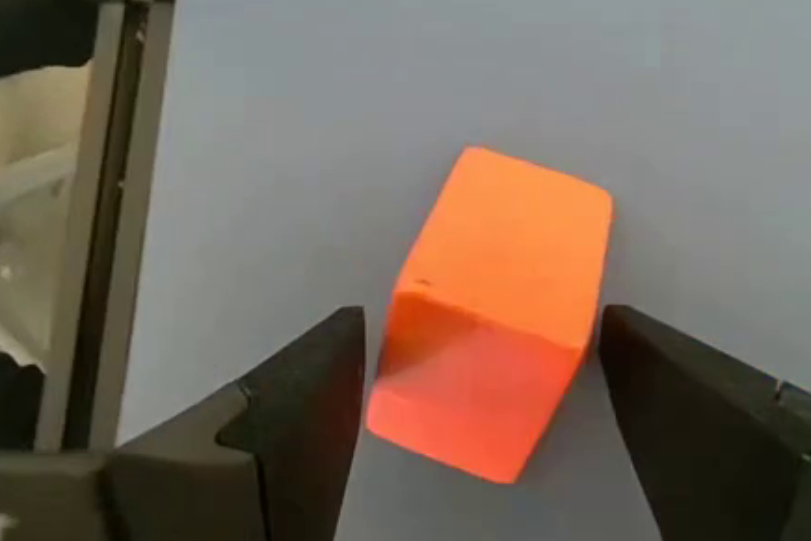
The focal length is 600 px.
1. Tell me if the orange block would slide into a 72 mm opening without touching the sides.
Yes
